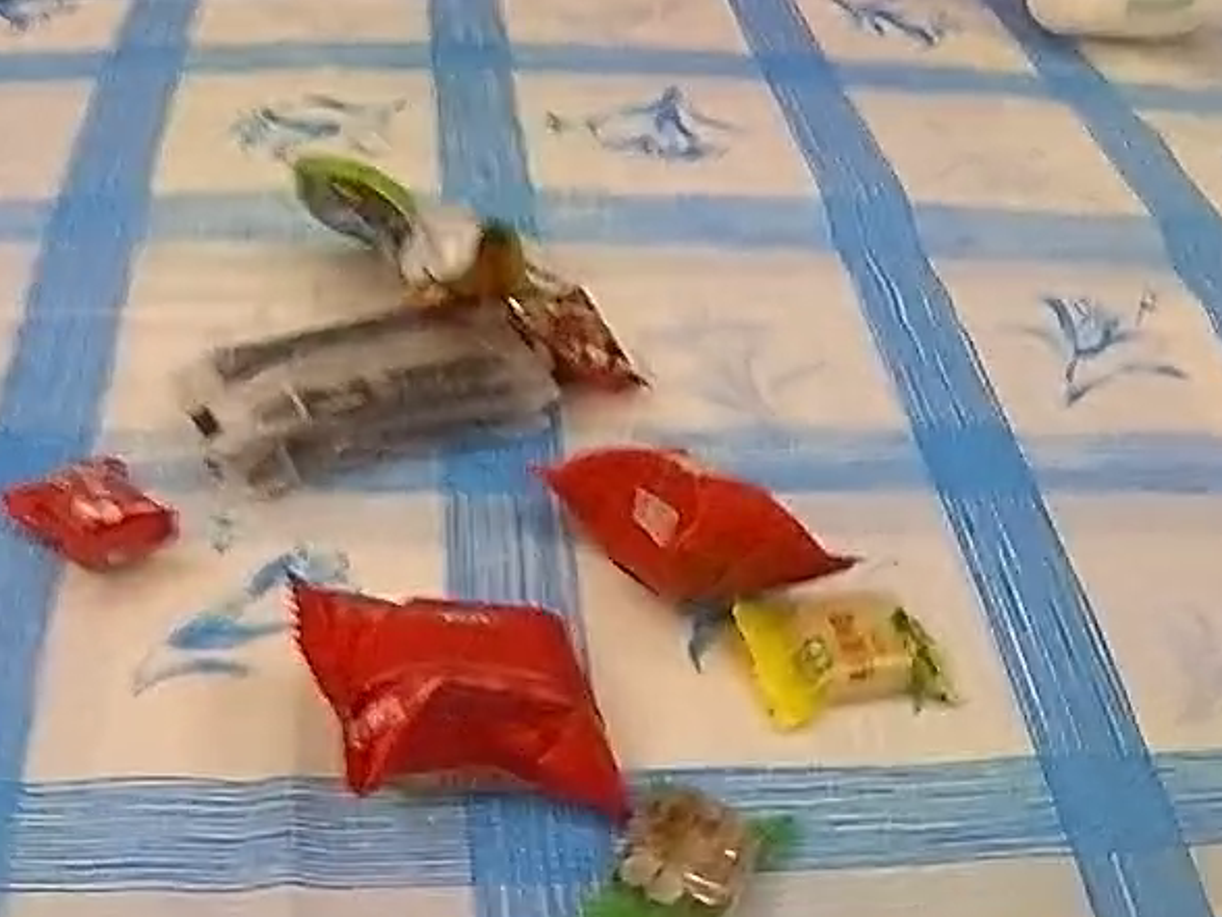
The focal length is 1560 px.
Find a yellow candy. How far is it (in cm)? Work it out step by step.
Pixel: (836, 653)
Opposite edges: (744, 670), (930, 635)
Apparent size = sqrt((930 - 744)^2 + (670 - 635)^2) = 189 px
Real size: about 4.2 cm
Depth = focal length * real size / apparent size = 1560 * 4.2 / 189 = 34.7 cm
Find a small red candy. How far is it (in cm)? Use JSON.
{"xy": [94, 514], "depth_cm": 32.5}
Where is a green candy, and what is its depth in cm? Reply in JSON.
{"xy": [686, 882], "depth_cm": 27.4}
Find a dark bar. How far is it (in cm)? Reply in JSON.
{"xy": [364, 394], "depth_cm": 35.5}
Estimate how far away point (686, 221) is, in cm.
45.7
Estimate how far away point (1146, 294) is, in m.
0.456
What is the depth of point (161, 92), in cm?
49.1
